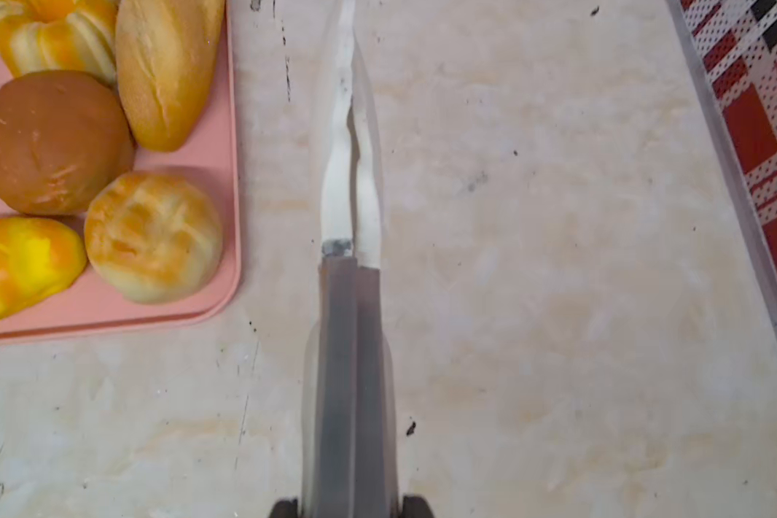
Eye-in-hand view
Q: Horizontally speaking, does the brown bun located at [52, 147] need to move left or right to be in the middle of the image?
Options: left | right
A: right
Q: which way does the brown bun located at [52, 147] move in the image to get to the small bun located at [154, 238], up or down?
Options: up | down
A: down
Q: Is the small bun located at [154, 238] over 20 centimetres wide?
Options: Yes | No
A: No
